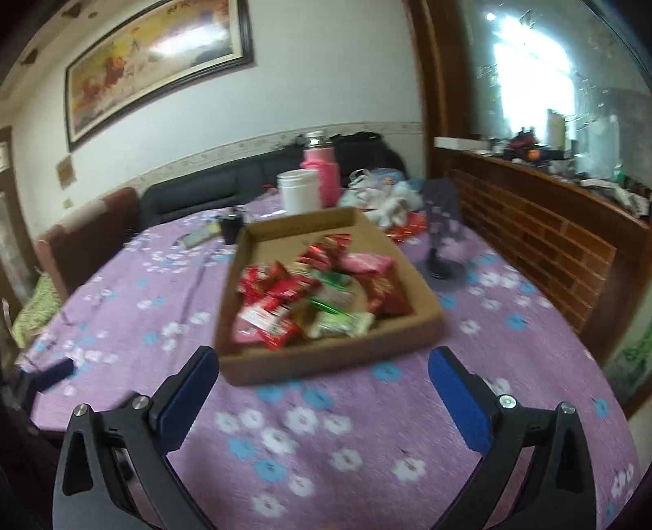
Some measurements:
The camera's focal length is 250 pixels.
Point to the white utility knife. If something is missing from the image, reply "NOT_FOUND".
NOT_FOUND

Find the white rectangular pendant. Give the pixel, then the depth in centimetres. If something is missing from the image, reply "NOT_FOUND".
NOT_FOUND

Can you see the tray? Yes or no?
yes

What is the Euclidean distance between the dark phone stand at (x=439, y=269) and the point at (x=236, y=160)? [centimetres]
If something is missing from the image, reply "NOT_FOUND".
The segment joining the dark phone stand at (x=439, y=269) and the point at (x=236, y=160) has a length of 160.4 cm.

